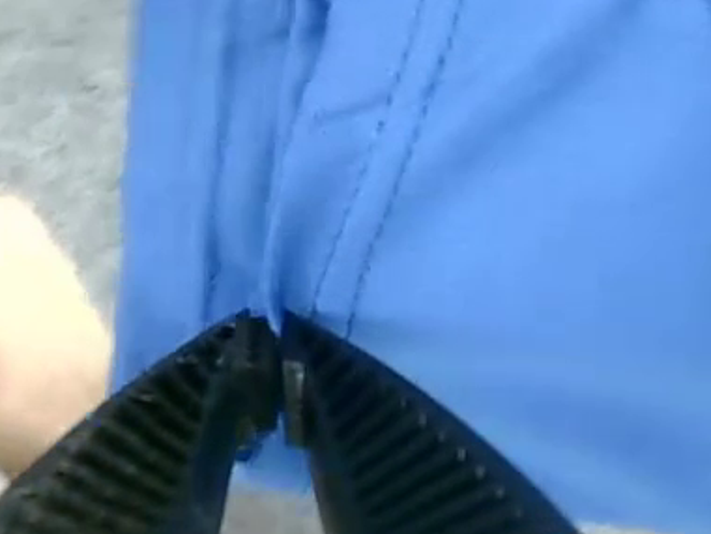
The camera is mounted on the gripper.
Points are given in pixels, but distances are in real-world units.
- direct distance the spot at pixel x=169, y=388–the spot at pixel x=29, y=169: 76 mm
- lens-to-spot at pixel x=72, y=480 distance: 95 mm
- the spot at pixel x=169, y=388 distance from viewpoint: 111 mm
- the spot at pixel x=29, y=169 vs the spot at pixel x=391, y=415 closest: The spot at pixel x=391, y=415
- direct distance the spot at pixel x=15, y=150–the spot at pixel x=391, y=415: 99 mm
